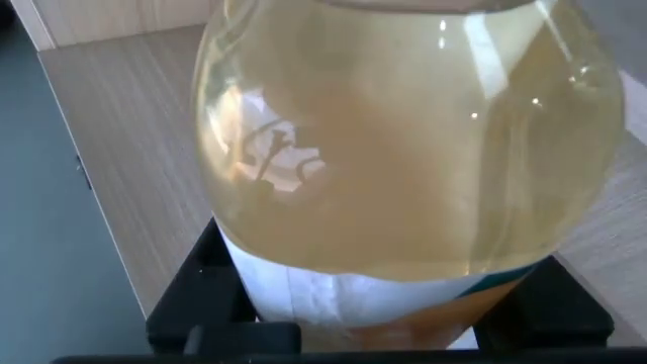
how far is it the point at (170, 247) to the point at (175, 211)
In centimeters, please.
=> approx 4.2 centimeters
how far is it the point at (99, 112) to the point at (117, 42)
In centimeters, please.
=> approx 14.2 centimeters
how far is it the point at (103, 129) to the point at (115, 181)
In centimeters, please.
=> approx 7.9 centimeters
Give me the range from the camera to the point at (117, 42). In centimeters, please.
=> Close to 48.2 centimeters.
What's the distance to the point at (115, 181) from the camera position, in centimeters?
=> Roughly 36.4 centimeters from the viewpoint.
